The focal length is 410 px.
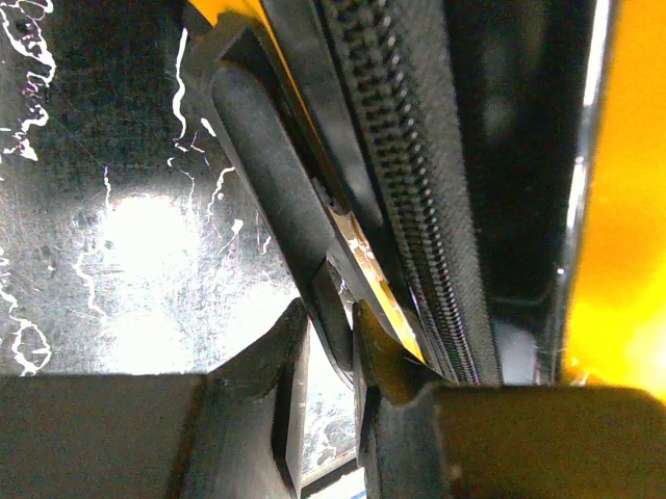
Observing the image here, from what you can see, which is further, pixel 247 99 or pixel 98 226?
pixel 98 226

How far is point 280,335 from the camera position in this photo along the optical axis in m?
0.102

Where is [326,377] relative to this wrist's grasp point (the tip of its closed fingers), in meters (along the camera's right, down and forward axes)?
(-0.004, 0.074, 0.154)

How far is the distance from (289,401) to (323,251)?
4.5 cm

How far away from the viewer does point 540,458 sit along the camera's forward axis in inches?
1.17

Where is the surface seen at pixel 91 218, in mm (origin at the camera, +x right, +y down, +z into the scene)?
(-92, -13, 153)

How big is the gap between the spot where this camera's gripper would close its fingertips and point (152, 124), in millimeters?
94

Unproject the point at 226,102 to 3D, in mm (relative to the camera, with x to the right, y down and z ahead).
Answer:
(-23, -32, 86)

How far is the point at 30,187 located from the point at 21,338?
0.064 m

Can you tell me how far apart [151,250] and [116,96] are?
0.208ft

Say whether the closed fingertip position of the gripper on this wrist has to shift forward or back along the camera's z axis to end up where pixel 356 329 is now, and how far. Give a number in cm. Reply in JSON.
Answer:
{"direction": "back", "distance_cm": 3.3}

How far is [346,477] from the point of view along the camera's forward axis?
1.369 ft

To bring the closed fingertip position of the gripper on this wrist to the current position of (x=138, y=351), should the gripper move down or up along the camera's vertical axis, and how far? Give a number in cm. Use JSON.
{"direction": "down", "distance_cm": 2.8}

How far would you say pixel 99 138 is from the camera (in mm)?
142

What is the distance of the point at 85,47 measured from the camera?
5.00 inches

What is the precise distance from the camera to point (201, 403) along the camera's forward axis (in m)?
0.040

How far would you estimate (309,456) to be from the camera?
349 mm

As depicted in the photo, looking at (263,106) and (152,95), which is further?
(152,95)

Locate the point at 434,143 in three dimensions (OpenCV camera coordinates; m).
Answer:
(0.019, -0.021, 0.079)

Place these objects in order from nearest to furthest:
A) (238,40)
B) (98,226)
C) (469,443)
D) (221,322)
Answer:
(469,443)
(238,40)
(98,226)
(221,322)

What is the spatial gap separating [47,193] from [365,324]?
12.0 cm

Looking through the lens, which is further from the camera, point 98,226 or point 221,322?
point 221,322

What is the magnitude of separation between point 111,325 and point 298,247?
0.117m

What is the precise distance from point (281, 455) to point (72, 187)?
0.125 metres

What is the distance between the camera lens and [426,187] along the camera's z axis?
0.085 metres

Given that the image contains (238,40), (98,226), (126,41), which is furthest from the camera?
(98,226)

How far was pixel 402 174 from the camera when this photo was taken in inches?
3.29
